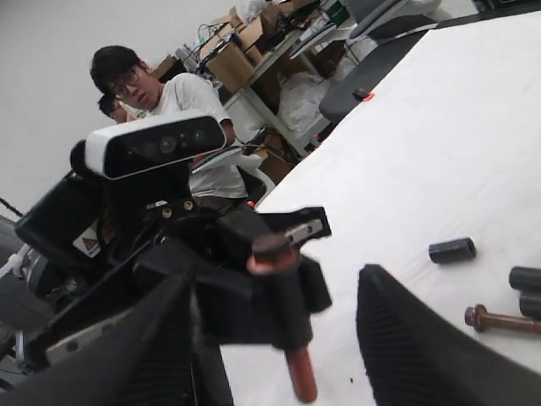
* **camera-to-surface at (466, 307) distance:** 0.31 m.
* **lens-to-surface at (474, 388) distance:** 0.07 m.
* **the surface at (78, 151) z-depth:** 0.20 m.
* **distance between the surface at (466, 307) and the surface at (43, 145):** 2.73 m.
